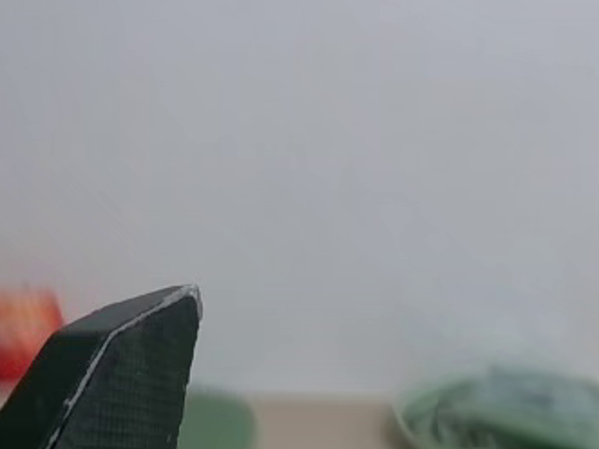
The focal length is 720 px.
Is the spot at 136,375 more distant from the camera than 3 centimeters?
yes
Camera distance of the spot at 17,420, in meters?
I'd estimate 0.067 meters.
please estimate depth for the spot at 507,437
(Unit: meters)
Somewhere near 0.498 meters.
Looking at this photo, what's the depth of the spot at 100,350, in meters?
The depth is 0.074 meters.
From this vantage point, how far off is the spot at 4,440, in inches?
The camera is 2.6 inches from the spot at 4,440.
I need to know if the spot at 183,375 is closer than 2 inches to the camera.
no
